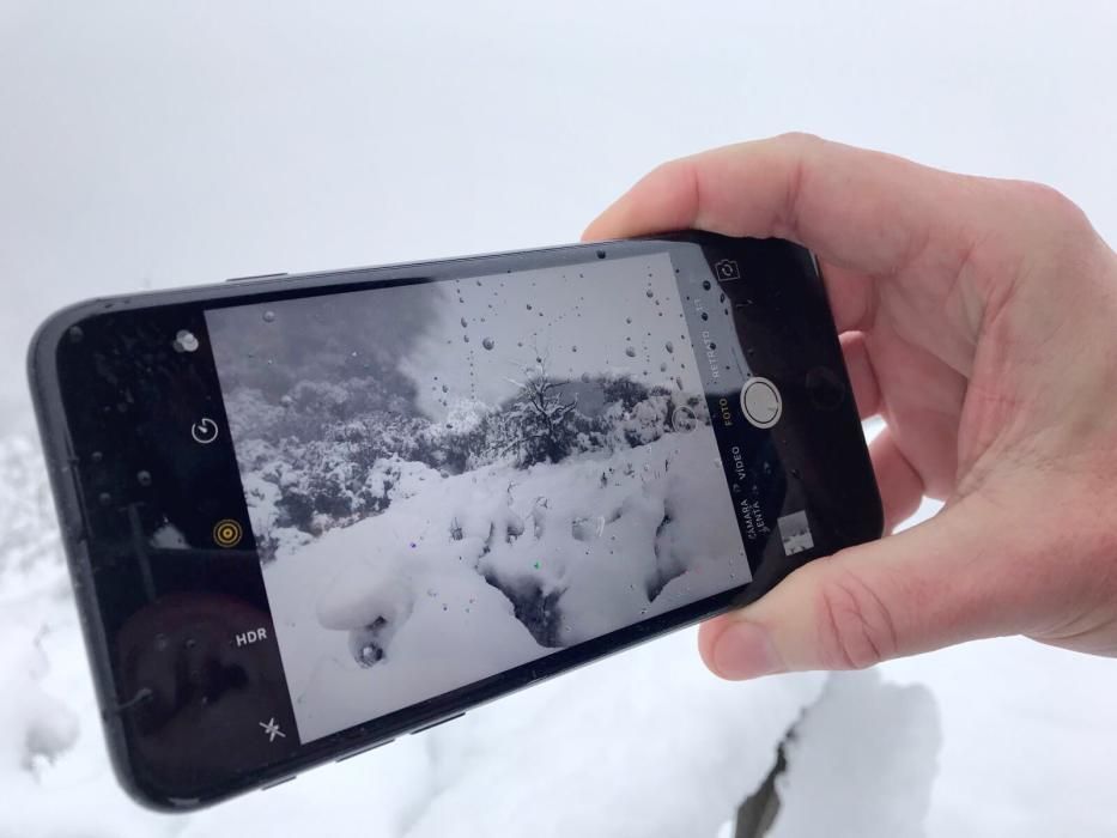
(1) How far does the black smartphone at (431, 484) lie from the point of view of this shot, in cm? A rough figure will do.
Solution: The camera is 16 centimeters from the black smartphone at (431, 484).
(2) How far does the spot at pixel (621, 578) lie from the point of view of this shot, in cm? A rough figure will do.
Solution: The camera is 17 centimeters from the spot at pixel (621, 578).
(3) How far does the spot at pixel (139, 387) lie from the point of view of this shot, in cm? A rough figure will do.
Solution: The camera is 15 centimeters from the spot at pixel (139, 387).
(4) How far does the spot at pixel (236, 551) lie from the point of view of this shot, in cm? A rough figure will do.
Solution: The camera is 15 centimeters from the spot at pixel (236, 551).
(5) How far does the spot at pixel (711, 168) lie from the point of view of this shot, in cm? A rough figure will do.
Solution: The camera is 19 centimeters from the spot at pixel (711, 168).
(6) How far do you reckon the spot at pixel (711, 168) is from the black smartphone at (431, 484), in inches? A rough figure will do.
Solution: They're about 3 inches apart.
